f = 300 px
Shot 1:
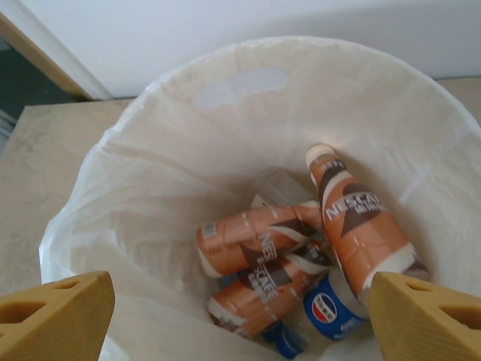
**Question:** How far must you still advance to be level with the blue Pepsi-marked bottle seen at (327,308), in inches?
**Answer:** 5.2 inches

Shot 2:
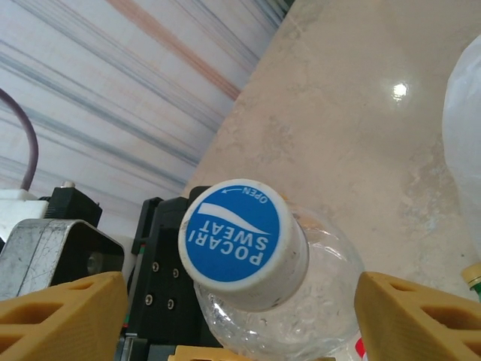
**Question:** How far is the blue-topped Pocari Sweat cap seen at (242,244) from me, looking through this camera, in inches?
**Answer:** 3.1 inches

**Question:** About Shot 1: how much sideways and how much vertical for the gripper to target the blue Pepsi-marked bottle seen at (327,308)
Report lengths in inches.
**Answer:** Right 3.3 inches and down 6.6 inches

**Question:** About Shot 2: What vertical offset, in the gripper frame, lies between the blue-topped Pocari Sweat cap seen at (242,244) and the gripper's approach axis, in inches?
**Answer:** Up 0.8 inches

